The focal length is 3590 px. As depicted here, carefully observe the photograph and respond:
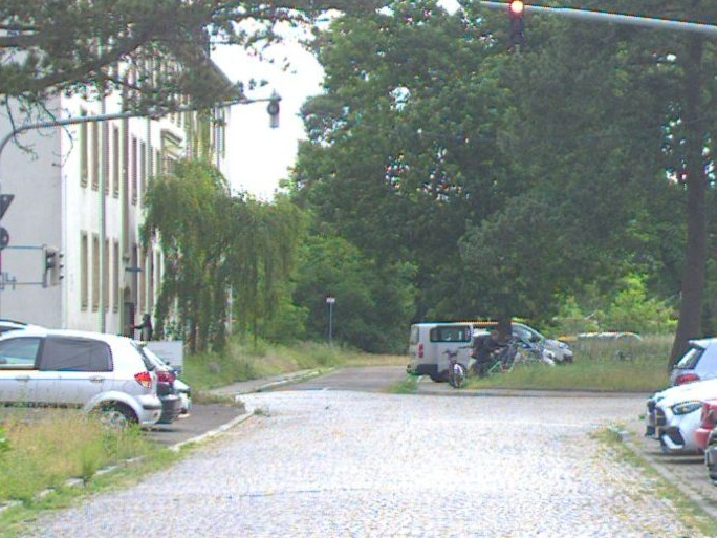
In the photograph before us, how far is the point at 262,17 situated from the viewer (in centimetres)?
6528

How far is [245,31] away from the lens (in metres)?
64.9

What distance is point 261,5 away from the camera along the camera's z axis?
2623 inches

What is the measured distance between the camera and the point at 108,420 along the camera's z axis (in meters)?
44.2

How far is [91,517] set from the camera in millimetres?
29971

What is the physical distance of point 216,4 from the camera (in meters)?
63.9
